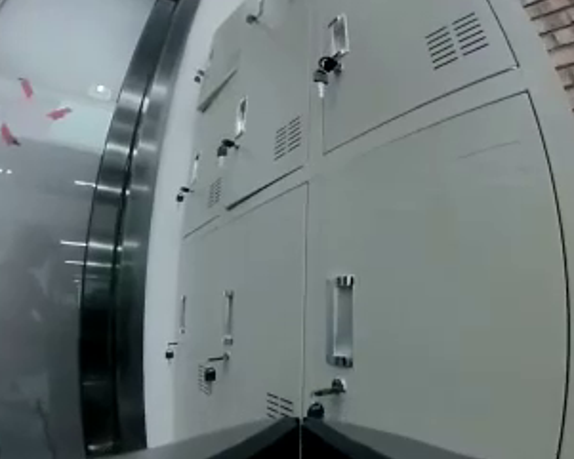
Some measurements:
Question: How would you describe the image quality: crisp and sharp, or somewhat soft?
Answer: Somewhat soft

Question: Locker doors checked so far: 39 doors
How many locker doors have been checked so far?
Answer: 39 doors

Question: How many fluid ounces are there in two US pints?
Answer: Two US pints equal 32 US fluid ounces.

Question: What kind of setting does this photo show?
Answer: Indoors, beside a bank of lockers

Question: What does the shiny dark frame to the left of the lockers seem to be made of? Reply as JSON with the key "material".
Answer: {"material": "metal"}

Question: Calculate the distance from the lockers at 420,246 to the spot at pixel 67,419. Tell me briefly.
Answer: From the lockers at 420,246 to the spot at pixel 67,419 it is 111.0 cm.

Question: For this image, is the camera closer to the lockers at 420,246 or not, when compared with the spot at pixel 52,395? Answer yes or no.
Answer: Yes

